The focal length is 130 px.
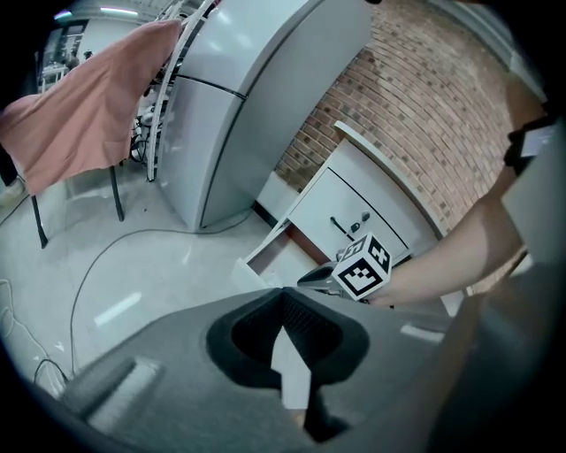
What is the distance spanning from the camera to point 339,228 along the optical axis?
13.46 inches

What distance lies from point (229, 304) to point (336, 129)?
0.35m

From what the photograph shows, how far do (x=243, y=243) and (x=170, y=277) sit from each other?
1.552 feet

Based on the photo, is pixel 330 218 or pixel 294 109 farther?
pixel 294 109

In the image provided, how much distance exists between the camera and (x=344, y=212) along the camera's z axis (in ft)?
1.09

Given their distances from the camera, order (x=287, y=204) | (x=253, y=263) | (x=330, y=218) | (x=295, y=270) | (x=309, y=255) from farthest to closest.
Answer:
(x=287, y=204), (x=309, y=255), (x=295, y=270), (x=253, y=263), (x=330, y=218)

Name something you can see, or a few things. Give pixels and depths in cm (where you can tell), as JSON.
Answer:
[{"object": "cloth-draped chair", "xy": [80, 98]}, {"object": "drawer", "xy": [275, 257], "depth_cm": 50.1}, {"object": "tall grey fridge", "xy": [238, 98]}]

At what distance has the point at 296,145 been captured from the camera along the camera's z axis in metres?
0.84

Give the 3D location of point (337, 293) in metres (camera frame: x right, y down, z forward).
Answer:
(0.101, 0.129, 0.224)

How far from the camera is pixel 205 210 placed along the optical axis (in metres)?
0.62

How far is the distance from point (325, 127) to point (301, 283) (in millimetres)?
897

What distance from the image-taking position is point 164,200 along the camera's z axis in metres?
0.69

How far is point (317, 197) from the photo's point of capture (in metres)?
0.36

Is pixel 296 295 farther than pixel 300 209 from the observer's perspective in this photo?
No

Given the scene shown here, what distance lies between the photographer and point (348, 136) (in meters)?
0.24

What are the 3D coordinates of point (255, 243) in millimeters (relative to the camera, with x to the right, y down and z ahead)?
(-197, 135, 918)

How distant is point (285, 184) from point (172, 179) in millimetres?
726

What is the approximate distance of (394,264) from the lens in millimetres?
302
